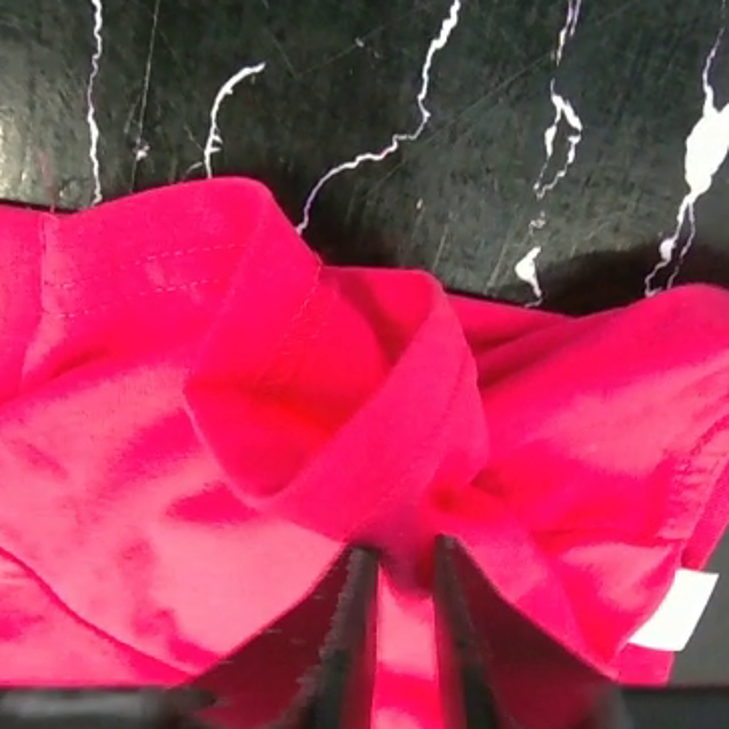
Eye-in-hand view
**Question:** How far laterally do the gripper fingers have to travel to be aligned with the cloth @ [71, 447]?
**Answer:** Maybe 7.3 cm left.

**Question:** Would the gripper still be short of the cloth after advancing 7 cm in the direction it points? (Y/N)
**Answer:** N

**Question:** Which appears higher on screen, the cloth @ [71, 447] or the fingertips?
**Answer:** In the picture, the cloth @ [71, 447] appears higher than the fingertips.

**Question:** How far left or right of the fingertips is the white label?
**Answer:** For the white label: 7.5 cm right.

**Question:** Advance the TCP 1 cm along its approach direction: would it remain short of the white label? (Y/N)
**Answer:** Y

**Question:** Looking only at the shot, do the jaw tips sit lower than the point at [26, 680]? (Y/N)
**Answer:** N.

